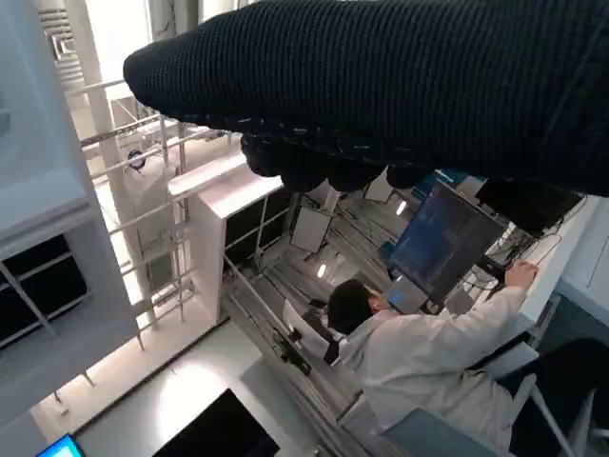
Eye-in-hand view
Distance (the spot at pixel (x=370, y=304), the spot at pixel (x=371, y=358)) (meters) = 0.206
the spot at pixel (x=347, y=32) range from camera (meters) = 0.063
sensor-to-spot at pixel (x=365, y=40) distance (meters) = 0.061
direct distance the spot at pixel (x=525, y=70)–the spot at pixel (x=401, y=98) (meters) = 0.017
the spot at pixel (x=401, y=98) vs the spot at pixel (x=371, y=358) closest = spot at pixel (x=401, y=98)
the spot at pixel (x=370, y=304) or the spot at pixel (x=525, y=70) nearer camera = spot at pixel (x=525, y=70)
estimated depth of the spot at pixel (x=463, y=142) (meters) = 0.061
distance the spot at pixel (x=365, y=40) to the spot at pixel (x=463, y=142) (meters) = 0.023
